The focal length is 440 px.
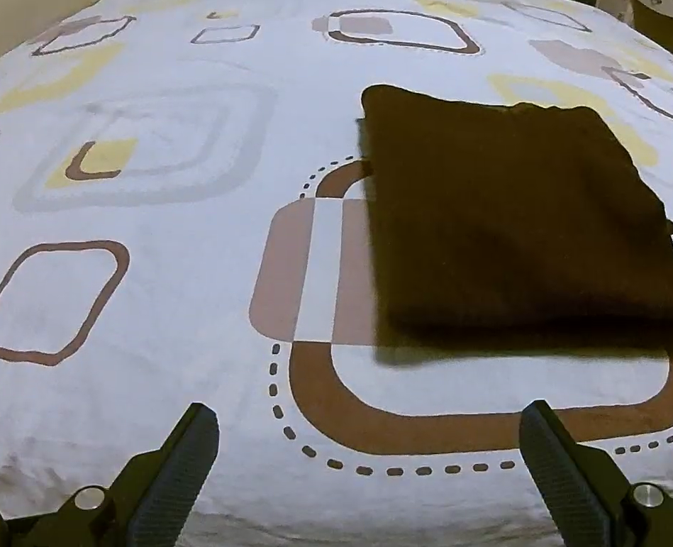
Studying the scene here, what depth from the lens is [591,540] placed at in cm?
6.0

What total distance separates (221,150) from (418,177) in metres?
0.18

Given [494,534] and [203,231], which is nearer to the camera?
[494,534]

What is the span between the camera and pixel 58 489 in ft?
0.51

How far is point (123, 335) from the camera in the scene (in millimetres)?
217

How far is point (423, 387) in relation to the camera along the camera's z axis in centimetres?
19.7

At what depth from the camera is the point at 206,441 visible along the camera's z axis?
0.10 metres

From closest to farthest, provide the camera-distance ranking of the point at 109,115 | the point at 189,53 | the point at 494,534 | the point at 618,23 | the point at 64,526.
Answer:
the point at 64,526, the point at 494,534, the point at 109,115, the point at 189,53, the point at 618,23

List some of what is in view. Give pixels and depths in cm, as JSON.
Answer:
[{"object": "bed", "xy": [195, 328], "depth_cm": 22.1}, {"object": "folded brown garment", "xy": [514, 221], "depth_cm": 21.8}]

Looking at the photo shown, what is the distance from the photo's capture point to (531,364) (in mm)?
204

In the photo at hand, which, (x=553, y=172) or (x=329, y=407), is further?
(x=553, y=172)

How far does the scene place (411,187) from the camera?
9.68 inches

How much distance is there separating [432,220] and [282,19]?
65.0 cm

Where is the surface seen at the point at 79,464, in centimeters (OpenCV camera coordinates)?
(-12.3, 8.7, 16.4)

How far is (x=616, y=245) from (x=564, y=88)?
40.5cm

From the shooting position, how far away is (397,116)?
314 mm

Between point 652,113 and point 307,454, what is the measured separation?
641mm

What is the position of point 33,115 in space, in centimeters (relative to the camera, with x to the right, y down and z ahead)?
(-41.2, -21.5, 45.5)
